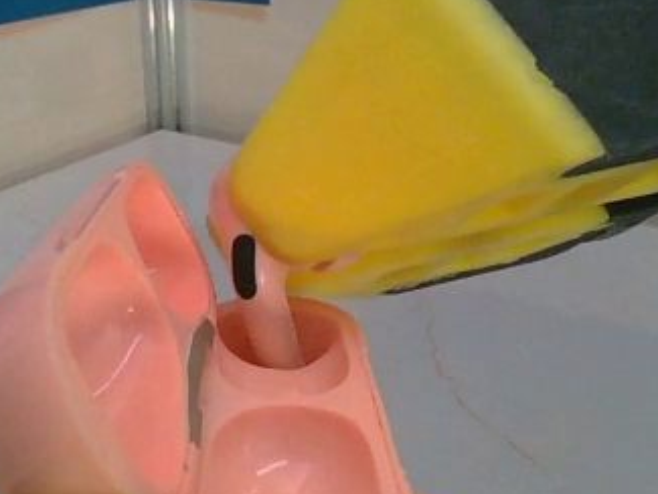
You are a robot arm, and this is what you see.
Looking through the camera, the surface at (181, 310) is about 8.8 centimetres away.
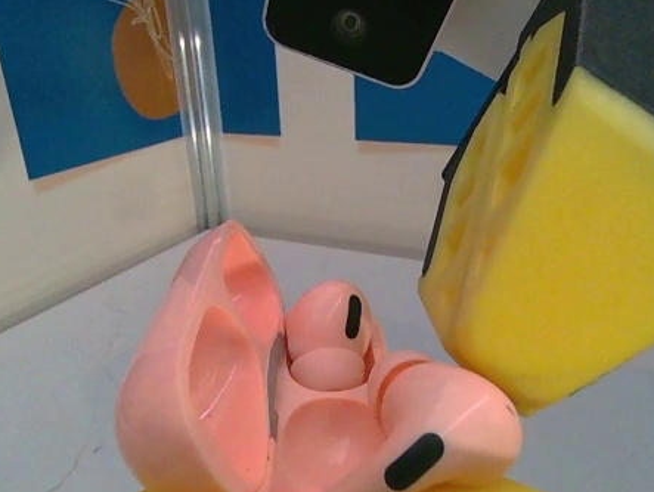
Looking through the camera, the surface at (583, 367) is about 6.9 centimetres away.
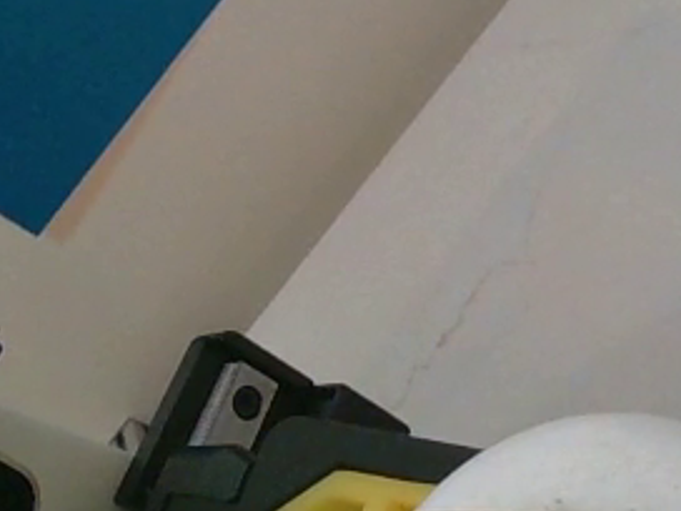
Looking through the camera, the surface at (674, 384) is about 33.7 centimetres away.
